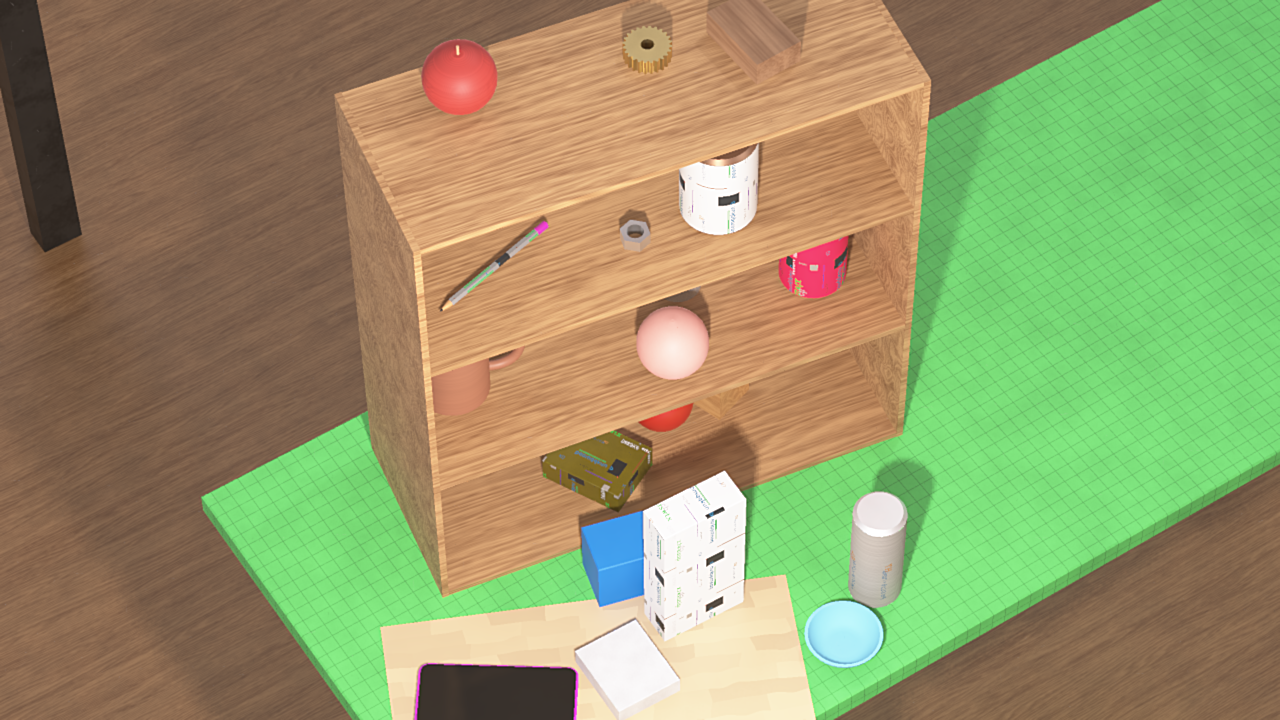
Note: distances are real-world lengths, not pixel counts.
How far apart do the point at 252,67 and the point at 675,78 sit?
2.035 metres

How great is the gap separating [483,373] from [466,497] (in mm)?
227

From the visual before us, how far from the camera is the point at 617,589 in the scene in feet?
12.654

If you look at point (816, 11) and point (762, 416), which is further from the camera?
point (762, 416)

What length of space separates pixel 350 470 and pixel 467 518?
0.452ft

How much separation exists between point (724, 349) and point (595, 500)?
0.227m

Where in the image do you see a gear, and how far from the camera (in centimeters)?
(647, 50), 356.2 centimeters

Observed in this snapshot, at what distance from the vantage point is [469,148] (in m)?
3.513

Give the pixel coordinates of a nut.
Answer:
(634, 229)

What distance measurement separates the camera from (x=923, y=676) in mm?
4891

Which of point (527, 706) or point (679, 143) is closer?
point (679, 143)

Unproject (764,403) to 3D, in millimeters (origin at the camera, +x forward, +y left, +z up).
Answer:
(4017, -128, -45)

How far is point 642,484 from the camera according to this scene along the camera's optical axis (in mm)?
3956

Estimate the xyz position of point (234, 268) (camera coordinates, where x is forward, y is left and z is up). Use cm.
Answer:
(528.9, 55.0, 12.4)

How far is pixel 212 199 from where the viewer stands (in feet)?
17.592

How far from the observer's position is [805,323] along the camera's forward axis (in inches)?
151.56

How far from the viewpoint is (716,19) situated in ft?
11.707

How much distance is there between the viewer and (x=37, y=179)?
5186 millimetres
